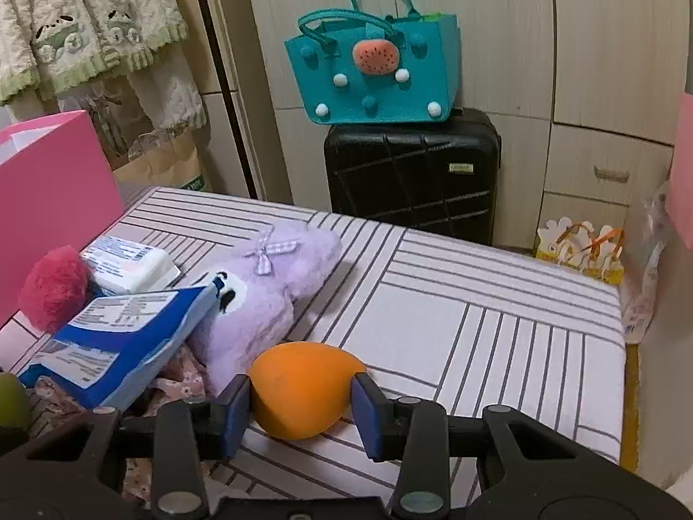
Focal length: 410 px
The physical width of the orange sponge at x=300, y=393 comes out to 4.0 cm.
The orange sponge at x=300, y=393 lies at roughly 14.8 cm from the camera.
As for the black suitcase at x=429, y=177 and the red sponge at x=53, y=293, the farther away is the black suitcase.
